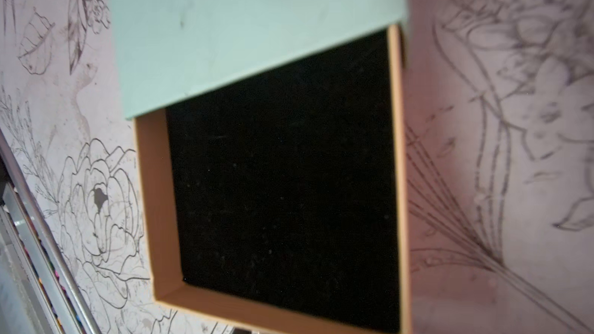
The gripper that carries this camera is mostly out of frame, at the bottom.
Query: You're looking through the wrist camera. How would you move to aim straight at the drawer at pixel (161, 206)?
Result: Left by 4.5 cm, up by 3.7 cm.
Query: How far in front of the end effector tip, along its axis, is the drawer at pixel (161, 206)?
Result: 2.2 cm.
